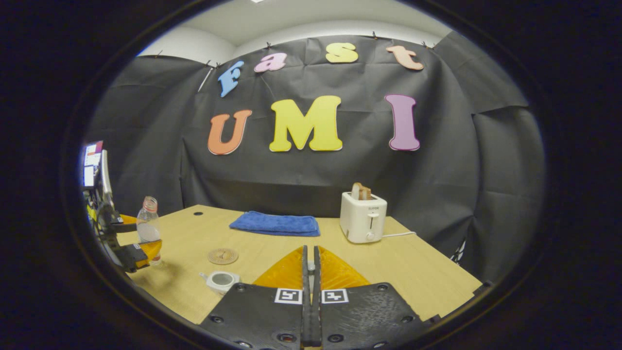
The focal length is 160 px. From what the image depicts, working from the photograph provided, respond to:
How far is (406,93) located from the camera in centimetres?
54.9

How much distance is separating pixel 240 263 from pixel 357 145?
66.2 centimetres

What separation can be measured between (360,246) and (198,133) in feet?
3.923

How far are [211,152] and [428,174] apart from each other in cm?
118.5

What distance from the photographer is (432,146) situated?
52.3cm

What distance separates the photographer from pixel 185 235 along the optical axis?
0.422 metres

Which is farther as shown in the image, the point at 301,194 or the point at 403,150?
the point at 301,194

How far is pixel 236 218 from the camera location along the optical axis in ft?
2.062

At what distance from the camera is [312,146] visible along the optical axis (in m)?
0.711

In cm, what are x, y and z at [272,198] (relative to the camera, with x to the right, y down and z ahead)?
(-19.9, 10.9, 75.4)

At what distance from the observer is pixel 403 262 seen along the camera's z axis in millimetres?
315

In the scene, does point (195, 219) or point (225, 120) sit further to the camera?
point (225, 120)

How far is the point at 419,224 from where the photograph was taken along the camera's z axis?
0.577 meters

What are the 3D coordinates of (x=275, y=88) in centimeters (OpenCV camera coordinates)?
(-22.2, -61.0, 77.0)

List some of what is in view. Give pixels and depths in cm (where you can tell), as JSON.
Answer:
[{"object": "teapot", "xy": [221, 280], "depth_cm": 18.7}, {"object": "towel", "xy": [275, 223], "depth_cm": 60.6}, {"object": "coaster", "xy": [223, 255], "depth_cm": 35.3}, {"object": "bottle", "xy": [148, 228]}]

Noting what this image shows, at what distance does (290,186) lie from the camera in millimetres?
730

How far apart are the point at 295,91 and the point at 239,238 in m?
0.850

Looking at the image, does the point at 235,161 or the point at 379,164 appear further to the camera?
the point at 235,161
